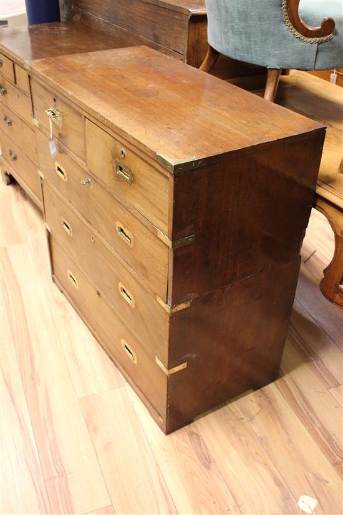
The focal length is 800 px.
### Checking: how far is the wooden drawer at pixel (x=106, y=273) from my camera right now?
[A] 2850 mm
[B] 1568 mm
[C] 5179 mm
[A]

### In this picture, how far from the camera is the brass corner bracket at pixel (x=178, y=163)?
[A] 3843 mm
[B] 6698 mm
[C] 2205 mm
[C]

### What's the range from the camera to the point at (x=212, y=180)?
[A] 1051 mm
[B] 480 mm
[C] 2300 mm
[C]

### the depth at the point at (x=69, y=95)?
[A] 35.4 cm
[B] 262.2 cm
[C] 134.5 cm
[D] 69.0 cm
[B]

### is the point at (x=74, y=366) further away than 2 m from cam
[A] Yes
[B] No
[A]

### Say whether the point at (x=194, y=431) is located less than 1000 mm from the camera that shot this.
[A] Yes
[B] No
[B]

